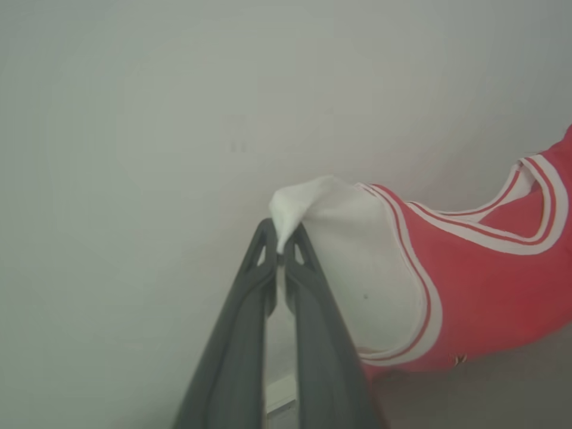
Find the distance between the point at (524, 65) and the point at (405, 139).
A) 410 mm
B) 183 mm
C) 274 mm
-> B
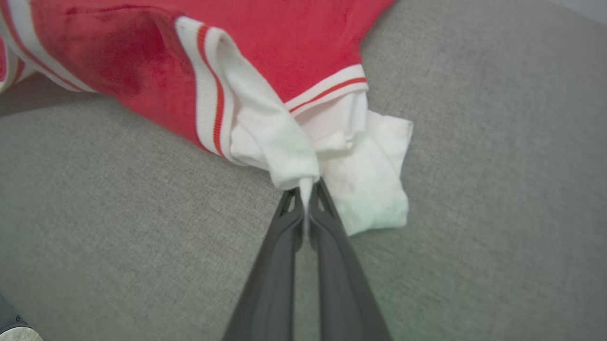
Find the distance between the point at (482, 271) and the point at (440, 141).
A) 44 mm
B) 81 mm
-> B
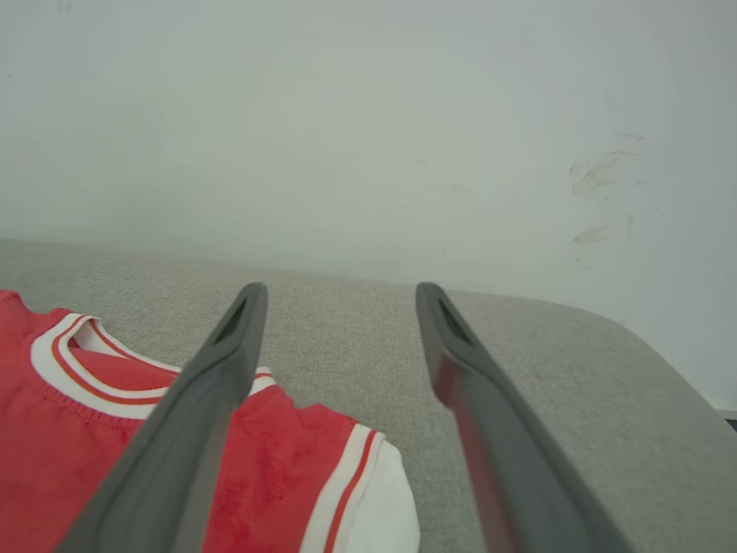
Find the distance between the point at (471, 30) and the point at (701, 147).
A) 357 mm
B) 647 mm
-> A
